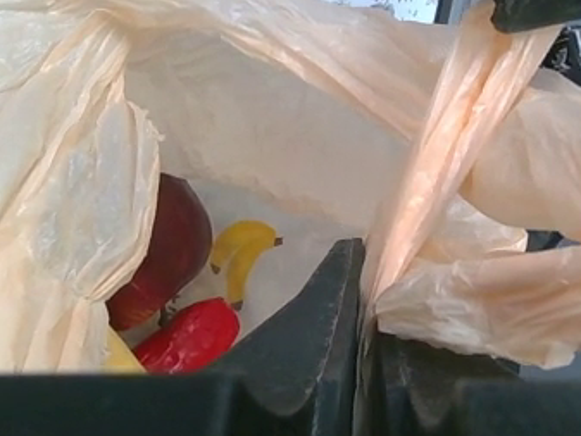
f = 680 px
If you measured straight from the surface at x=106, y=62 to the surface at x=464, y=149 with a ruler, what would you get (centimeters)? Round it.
Straight line: 11 cm.
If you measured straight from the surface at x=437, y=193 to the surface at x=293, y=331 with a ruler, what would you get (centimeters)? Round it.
Straight line: 3 cm.
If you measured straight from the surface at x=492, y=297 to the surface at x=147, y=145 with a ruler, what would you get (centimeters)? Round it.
Straight line: 11 cm.
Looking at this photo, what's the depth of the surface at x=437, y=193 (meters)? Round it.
0.10 m.
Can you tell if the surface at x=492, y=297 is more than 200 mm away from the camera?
no
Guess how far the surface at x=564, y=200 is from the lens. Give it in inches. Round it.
Maybe 4 in.
